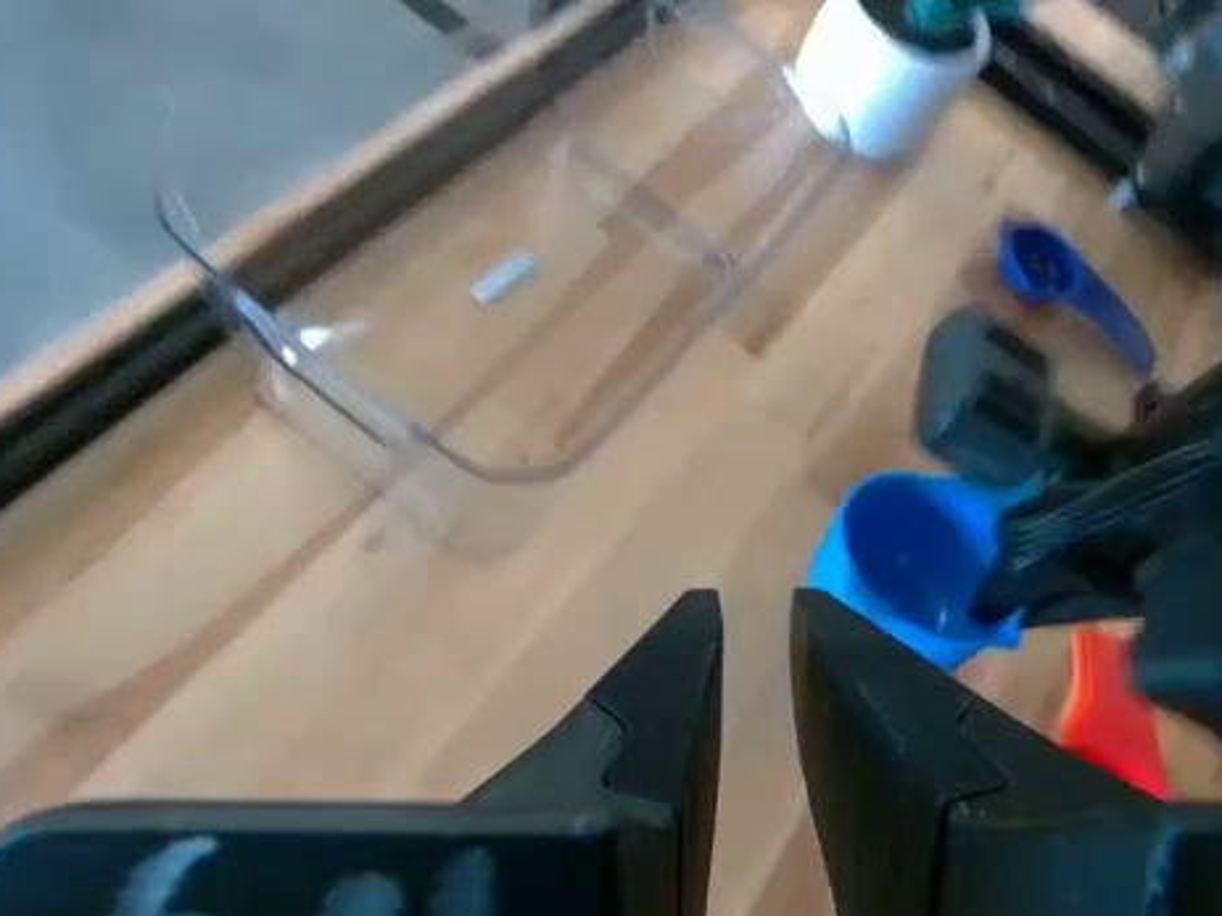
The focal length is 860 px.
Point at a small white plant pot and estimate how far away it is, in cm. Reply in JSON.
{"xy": [877, 88], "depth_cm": 51.1}
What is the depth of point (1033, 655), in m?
0.431
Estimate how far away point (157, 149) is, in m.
1.404
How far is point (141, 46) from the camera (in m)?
1.477
